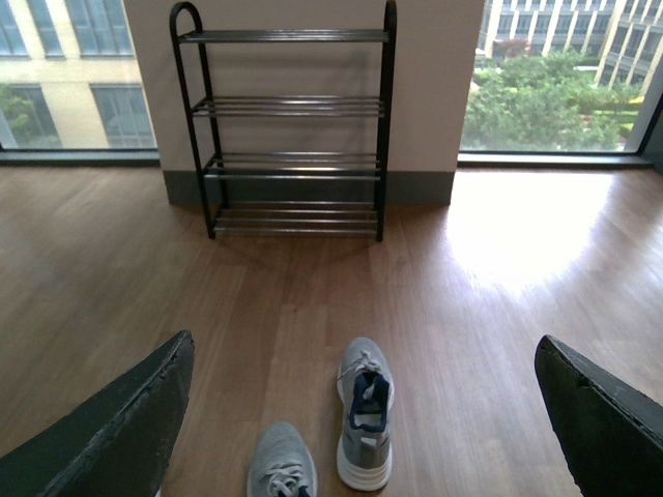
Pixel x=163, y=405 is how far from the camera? 3.3 inches
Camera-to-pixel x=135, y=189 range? 55.3 inches
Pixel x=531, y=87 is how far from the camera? 56.6 inches
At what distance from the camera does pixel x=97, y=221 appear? 48.0 inches
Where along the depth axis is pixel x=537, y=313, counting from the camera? 34.4 inches
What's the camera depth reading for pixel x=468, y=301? 35.7 inches
